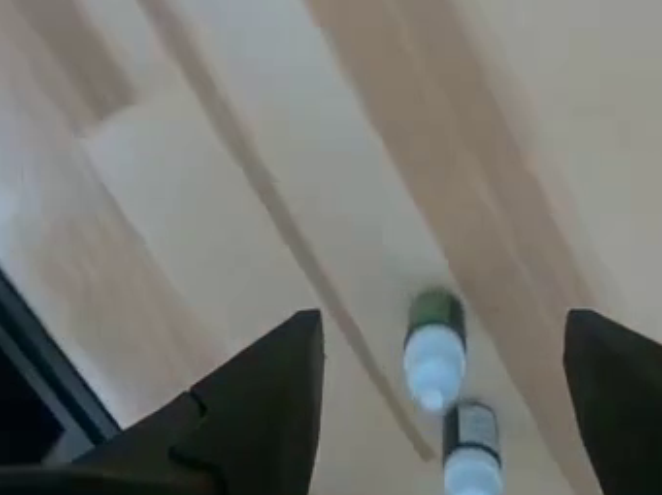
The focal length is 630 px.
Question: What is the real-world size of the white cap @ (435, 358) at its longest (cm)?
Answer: Approx. 2.5 centimetres.

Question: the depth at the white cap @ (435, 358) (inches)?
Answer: Approx. 7.0 inches.

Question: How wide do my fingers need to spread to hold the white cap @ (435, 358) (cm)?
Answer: Approx. 1.7 centimetres.

